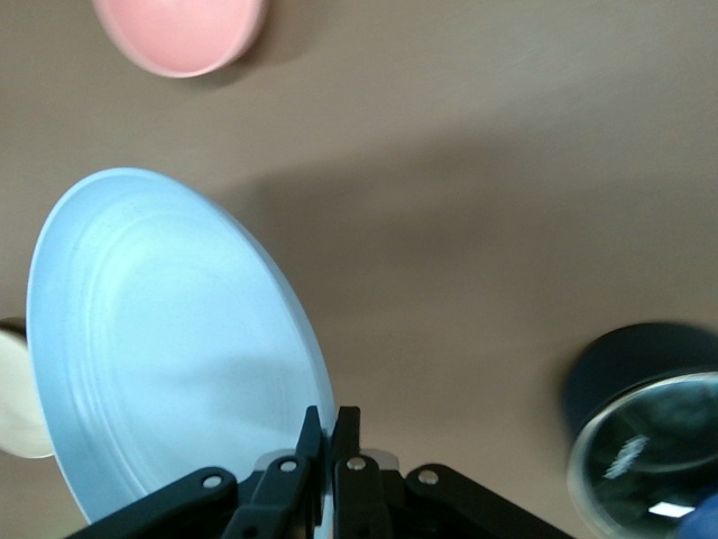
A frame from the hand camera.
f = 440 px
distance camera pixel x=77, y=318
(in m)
~0.228 metres
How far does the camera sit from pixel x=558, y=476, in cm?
~43.2 centimetres
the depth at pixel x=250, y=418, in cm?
~19.4 centimetres
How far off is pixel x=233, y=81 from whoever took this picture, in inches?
~15.2 inches
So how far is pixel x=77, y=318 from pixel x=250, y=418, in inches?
~4.5 inches
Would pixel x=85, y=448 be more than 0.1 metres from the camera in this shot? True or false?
True
